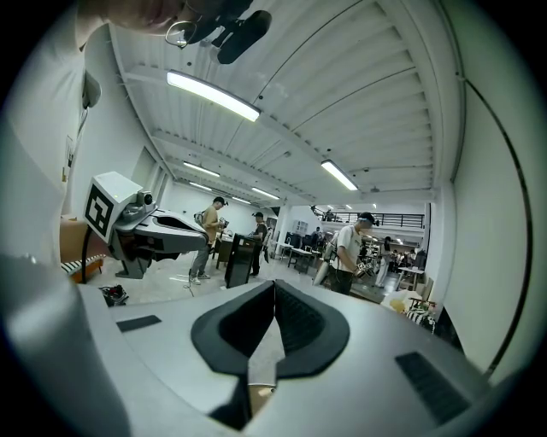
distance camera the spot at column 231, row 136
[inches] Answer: 90.4
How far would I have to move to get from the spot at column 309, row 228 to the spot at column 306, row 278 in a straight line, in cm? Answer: 198.4
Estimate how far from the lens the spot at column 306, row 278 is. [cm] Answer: 384.4
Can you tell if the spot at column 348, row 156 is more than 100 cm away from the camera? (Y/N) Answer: Y
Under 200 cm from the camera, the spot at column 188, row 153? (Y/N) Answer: N
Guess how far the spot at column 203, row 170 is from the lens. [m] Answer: 3.561
